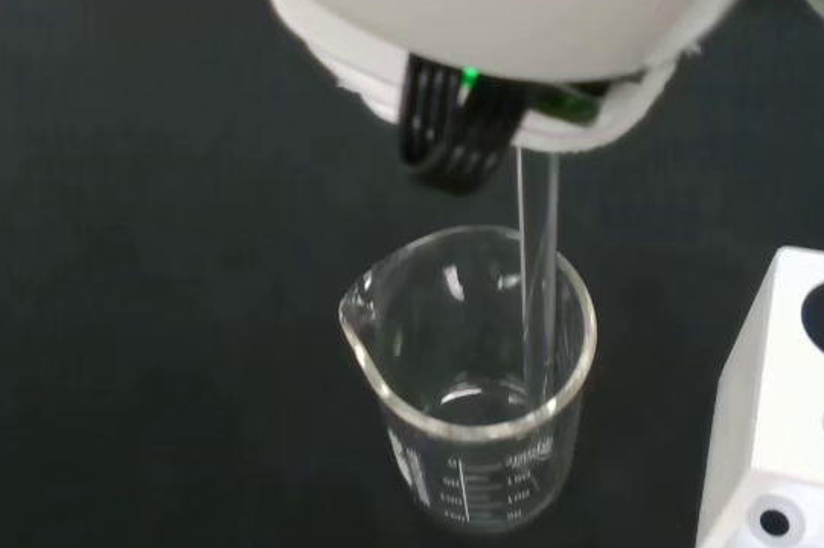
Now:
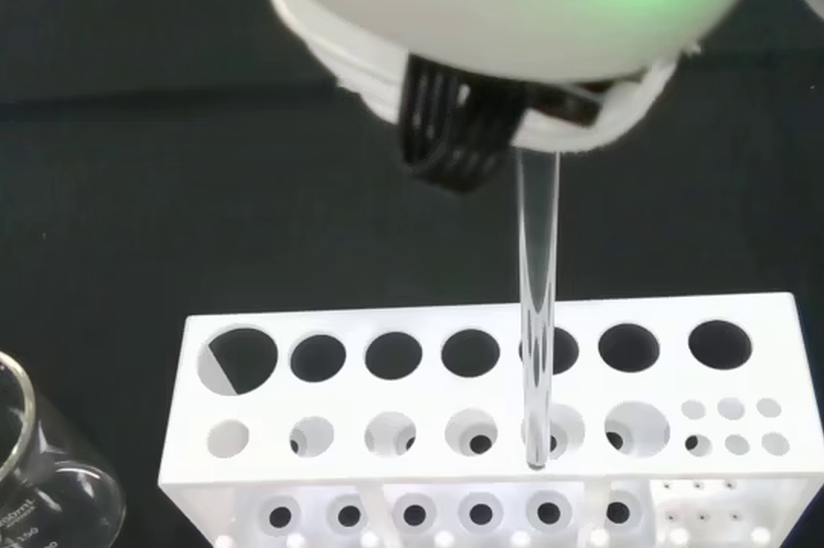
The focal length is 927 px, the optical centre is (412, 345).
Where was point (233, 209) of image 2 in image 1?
[710, 124]
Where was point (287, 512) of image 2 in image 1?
[782, 518]
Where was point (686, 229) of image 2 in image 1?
out of view
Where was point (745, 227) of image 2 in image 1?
out of view
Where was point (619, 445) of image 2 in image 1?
out of view
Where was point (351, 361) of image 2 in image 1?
out of view
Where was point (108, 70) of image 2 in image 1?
out of view
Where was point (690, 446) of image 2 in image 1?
out of view
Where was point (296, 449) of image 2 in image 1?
out of view
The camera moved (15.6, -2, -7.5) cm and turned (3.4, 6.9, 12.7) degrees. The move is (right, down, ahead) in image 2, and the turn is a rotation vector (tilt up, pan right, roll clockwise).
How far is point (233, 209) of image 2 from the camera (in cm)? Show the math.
Match in image 1: (710, 124)
Lens distortion: small
Without the rotation = (710, 124) rotated by (-3.4, -6.9, -12.7) degrees = (542, 141)
Disparity in x = 542 - 233 = 309 px
Pixels from centre = 542 - 412 = 130 px
Depth = (focal length · move right - pixels from centre · move ahead) / disparity = (927 · 15.6 - 130 · (-7.5)) / 309 = (14461.2 - (-975)) / 309 = 15436.2 / 309 = 50.0 cm
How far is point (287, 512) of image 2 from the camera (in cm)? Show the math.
Match in image 1: (782, 518)
Lens distortion: small
Without the rotation = (782, 518) rotated by (-3.4, -6.9, -12.7) degrees = (695, 495)
Disparity in x = 695 - 287 = 408 px
Pixels from centre = 695 - 412 = 283 px
Depth = (focal length · move right - pixels from centre · move ahead) / disparity = (927 · 15.6 - 283 · (-7.5)) / 408 = (14461.2 - (-2122.5)) / 408 = 16583.7 / 408 = 40.6 cm
